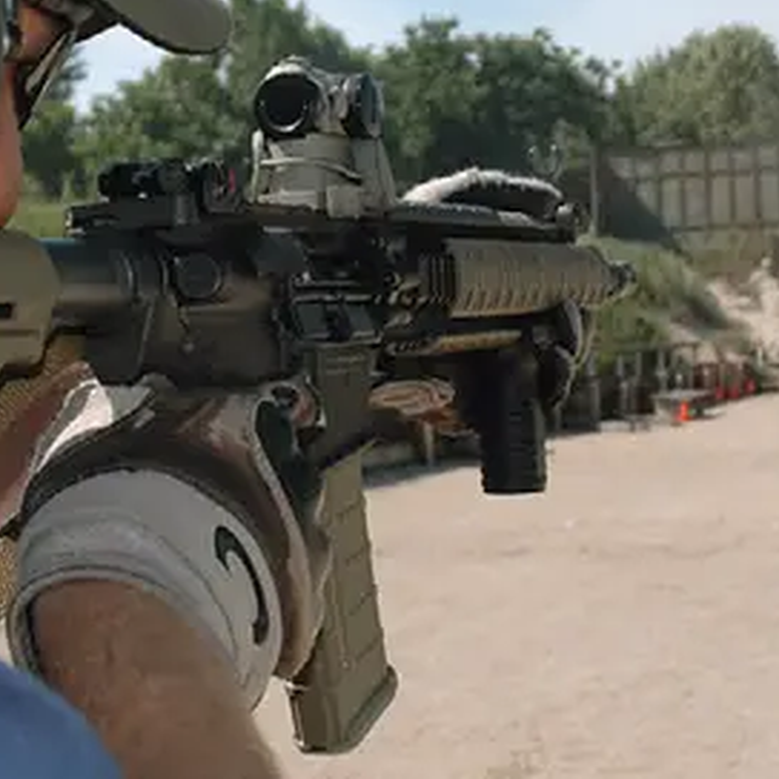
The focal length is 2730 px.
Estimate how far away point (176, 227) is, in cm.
111.5
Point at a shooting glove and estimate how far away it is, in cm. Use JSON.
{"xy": [181, 516], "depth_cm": 88.9}
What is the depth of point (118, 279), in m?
1.070
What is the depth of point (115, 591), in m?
0.833
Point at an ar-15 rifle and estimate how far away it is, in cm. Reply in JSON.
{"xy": [213, 325], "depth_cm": 111.2}
